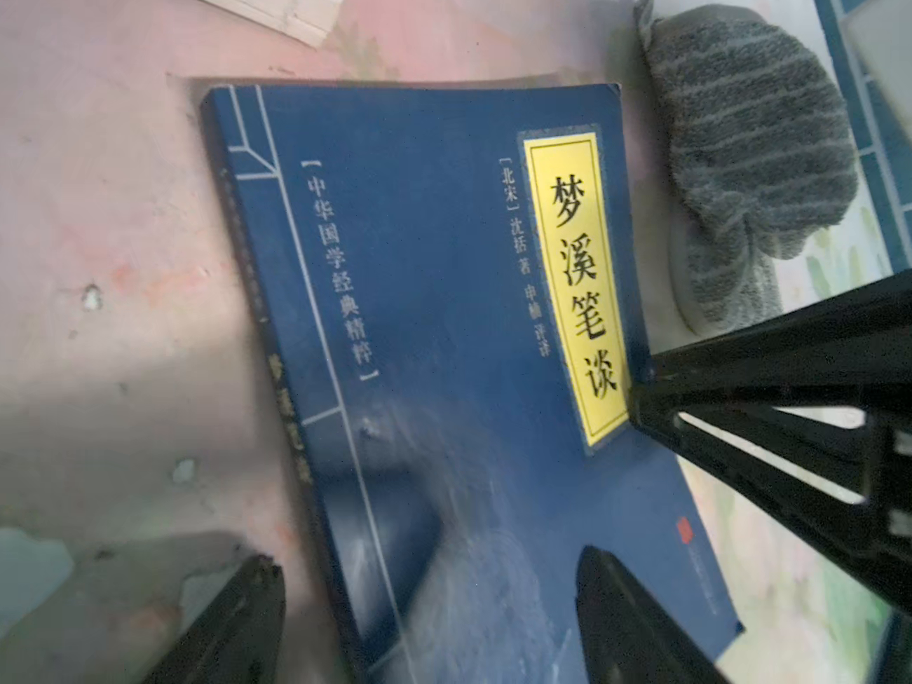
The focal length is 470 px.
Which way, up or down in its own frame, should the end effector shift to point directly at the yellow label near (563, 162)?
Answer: up
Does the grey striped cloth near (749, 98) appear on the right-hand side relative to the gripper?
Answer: yes
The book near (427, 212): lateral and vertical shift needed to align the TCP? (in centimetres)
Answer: left: 0.1 centimetres, then up: 5.0 centimetres
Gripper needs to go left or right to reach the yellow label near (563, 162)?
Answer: right
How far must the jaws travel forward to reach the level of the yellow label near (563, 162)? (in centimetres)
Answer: about 9.0 centimetres
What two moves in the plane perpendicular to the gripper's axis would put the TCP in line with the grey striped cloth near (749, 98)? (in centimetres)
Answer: right: 12.9 centimetres, then up: 6.8 centimetres
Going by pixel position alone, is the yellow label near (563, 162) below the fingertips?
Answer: no
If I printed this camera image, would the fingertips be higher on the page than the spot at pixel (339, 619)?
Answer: yes
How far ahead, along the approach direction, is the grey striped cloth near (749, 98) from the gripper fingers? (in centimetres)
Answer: about 14.0 centimetres
